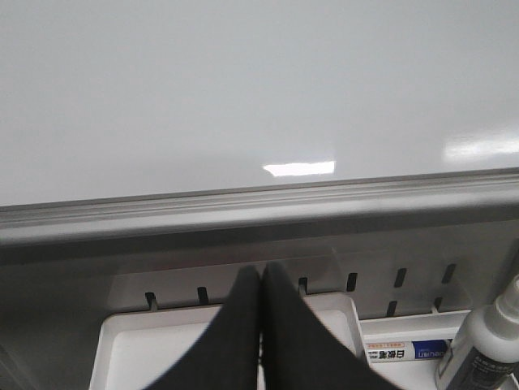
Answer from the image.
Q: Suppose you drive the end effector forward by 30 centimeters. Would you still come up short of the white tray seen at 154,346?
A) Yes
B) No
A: B
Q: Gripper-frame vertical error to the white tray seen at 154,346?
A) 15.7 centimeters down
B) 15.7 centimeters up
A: A
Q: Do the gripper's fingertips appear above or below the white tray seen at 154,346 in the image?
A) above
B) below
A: A
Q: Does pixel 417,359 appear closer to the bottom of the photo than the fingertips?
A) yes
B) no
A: A
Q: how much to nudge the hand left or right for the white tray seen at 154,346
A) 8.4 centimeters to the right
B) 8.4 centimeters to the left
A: B
